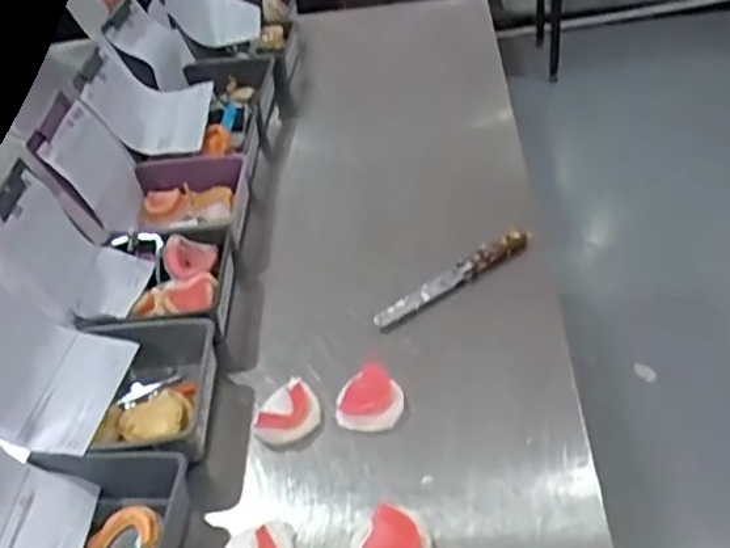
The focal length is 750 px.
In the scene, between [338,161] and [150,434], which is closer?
[150,434]

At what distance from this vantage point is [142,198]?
112.8 centimetres

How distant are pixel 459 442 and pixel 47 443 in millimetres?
415

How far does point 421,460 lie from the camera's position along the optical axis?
0.761 metres

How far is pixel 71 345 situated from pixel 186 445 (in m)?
0.194

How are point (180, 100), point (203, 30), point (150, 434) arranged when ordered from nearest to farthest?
1. point (150, 434)
2. point (180, 100)
3. point (203, 30)

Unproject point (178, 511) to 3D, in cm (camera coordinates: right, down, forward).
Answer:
(-18.0, 22.9, 72.6)

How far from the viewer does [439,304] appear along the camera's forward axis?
36.89 inches

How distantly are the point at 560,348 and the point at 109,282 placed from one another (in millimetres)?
562

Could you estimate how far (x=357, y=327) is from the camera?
913mm

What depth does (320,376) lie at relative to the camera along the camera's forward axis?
870mm

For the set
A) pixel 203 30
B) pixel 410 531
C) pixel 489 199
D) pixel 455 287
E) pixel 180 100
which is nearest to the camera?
pixel 410 531

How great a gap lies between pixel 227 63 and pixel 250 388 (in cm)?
82.3

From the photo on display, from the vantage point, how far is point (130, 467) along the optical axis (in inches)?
29.04

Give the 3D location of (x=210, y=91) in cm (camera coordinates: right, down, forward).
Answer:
(-26.0, -30.8, 126.7)

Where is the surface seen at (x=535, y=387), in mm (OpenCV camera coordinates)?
(185, 123, 816)

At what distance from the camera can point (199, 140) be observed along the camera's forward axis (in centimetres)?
117.9

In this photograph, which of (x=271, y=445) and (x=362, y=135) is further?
(x=362, y=135)

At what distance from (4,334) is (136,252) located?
0.245 meters

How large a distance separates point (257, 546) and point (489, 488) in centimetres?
22.8

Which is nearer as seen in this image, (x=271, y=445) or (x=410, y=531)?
(x=410, y=531)

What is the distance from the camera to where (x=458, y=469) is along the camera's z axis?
751 millimetres

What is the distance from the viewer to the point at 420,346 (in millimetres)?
888
